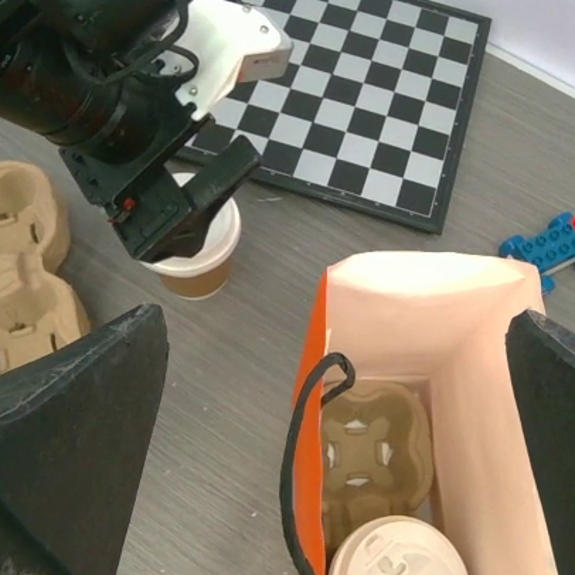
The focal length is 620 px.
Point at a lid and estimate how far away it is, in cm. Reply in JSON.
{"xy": [394, 548], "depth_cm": 37.6}
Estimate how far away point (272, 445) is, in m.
0.513
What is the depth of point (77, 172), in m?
0.382
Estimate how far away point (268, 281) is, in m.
0.581
